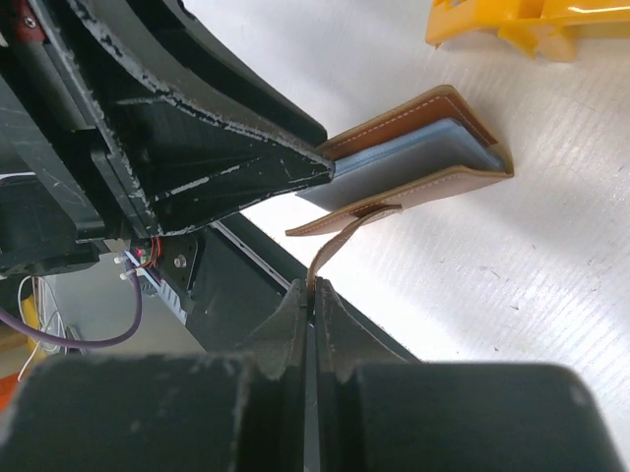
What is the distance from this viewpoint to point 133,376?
3.3 cm

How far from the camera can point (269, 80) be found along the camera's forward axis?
0.962 feet

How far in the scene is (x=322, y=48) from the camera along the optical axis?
0.262m

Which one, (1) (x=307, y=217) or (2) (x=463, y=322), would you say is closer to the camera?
(2) (x=463, y=322)

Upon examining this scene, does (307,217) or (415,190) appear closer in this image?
(415,190)

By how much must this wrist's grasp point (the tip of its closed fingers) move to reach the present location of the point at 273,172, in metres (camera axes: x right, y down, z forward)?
(-0.016, -0.044, 0.011)

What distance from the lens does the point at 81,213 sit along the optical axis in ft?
0.450

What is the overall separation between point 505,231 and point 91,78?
0.199 m

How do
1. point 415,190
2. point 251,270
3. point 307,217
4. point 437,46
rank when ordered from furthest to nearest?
point 251,270 > point 307,217 > point 437,46 > point 415,190

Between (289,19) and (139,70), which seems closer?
(139,70)

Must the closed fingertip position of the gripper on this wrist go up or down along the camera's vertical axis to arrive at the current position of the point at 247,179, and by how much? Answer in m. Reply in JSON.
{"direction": "up", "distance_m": 0.041}

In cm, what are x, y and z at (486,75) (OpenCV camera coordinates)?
(9.1, -8.6, 20.5)

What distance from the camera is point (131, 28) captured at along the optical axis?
105mm

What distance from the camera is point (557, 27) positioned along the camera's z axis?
0.148 m

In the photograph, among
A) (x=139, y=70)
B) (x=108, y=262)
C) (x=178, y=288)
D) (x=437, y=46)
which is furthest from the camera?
(x=108, y=262)

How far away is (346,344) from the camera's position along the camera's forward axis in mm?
84

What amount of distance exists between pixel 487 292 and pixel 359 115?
136 mm

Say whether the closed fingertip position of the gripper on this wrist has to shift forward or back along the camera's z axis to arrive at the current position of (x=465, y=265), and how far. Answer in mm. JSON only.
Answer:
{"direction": "forward", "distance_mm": 78}

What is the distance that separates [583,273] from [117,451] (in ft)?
0.715

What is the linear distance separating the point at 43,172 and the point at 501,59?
0.210 meters

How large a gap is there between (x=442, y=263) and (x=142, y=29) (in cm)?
19.5

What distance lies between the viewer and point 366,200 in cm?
19.0

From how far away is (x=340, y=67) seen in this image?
0.843 feet

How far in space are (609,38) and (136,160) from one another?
20.3cm

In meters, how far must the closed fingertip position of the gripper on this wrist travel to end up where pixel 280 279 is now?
0.182

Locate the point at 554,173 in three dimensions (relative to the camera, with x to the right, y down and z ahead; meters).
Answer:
(0.118, -0.031, 0.190)

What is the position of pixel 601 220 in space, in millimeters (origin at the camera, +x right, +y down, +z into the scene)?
(135, -7, 181)
